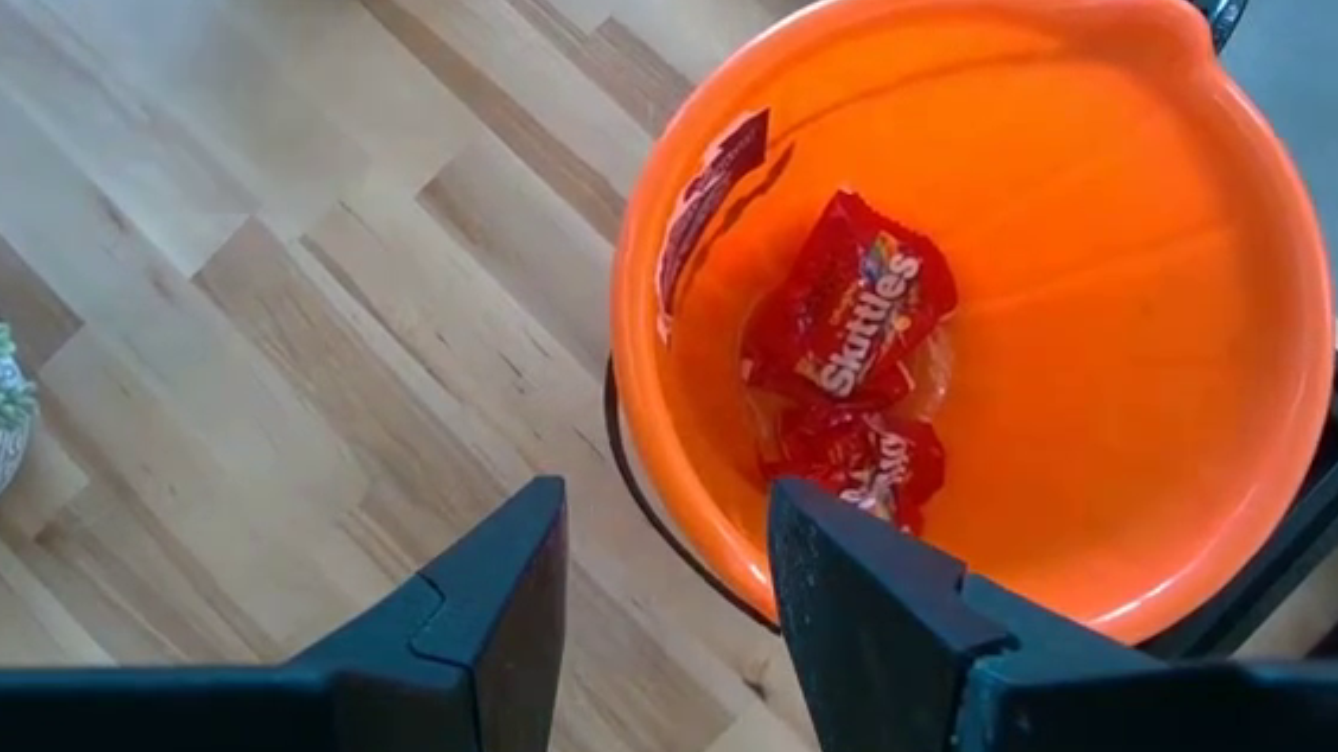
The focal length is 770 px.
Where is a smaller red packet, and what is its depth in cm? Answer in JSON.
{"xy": [862, 300], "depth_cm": 28.6}
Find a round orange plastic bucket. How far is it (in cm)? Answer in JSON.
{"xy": [1021, 103], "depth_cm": 20.8}
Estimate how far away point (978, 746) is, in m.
0.06
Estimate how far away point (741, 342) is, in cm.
30.2
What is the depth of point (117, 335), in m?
0.32
